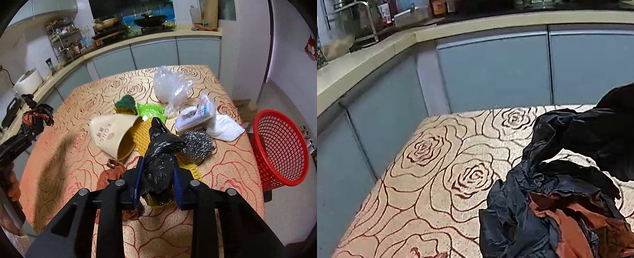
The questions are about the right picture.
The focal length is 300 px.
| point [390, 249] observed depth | 27.3 centimetres |
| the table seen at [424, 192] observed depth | 34.3 centimetres |
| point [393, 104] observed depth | 83.0 centimetres |
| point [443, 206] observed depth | 31.2 centimetres |
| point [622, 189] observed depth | 27.4 centimetres |
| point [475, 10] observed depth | 111.2 centimetres |
